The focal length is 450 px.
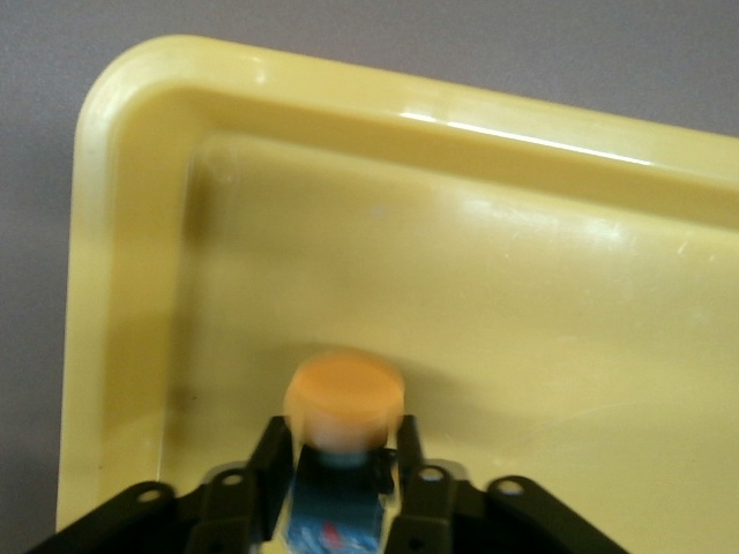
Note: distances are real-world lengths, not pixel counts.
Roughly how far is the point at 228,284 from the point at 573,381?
139 millimetres

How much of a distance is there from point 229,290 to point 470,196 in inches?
3.85

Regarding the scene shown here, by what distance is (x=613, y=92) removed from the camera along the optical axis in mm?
152

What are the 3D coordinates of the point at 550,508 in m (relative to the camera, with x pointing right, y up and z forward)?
(0.041, -0.053, 0.101)

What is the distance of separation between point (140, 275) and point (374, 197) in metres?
0.090

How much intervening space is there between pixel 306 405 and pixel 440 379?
0.191 ft

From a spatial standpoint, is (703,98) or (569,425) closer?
(703,98)

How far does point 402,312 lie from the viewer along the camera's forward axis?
17.1cm

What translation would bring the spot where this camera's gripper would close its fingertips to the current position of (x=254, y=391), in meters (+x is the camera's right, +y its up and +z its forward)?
(-0.037, 0.014, 0.017)

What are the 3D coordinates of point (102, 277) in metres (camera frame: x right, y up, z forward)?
(-0.093, 0.000, 0.152)

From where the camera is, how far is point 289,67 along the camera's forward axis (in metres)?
0.131

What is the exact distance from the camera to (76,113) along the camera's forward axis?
16.2cm

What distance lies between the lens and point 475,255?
16.6 cm

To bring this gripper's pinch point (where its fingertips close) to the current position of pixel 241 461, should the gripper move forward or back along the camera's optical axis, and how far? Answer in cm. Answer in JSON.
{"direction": "forward", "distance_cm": 2.3}

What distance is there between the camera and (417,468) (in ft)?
0.398

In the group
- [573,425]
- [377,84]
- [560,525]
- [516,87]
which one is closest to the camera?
[560,525]

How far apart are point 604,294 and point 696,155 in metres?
0.055

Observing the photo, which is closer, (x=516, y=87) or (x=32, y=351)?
(x=516, y=87)

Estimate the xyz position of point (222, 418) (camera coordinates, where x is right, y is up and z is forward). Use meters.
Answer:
(-0.062, -0.058, 0.184)

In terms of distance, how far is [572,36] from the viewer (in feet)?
0.490

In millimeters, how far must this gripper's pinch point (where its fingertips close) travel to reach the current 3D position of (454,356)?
53

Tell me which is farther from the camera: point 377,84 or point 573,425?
point 573,425

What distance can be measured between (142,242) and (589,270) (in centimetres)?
16.3

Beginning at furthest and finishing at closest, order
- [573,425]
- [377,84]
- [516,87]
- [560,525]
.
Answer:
1. [573,425]
2. [516,87]
3. [377,84]
4. [560,525]

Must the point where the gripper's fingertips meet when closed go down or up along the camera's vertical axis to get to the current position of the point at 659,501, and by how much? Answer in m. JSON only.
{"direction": "down", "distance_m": 0.031}

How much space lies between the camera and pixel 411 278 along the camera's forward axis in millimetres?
168

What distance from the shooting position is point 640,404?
0.172 m
